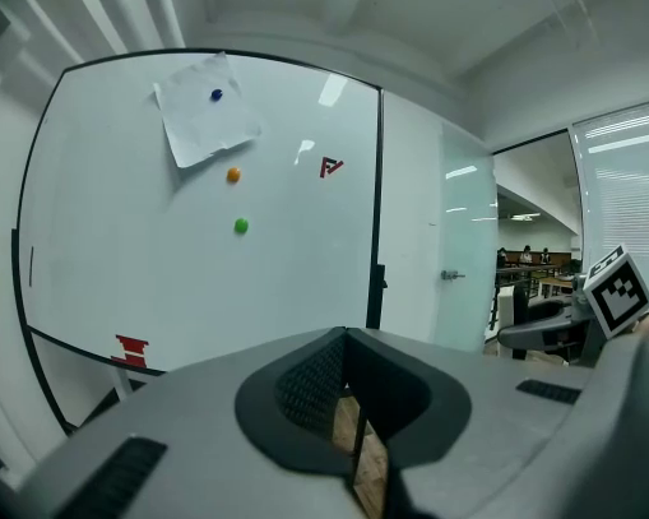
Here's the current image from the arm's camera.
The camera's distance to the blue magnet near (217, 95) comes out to 0.36 meters.
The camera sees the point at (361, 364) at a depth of 0.09 meters.
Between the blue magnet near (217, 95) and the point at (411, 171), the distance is 1.39 meters.
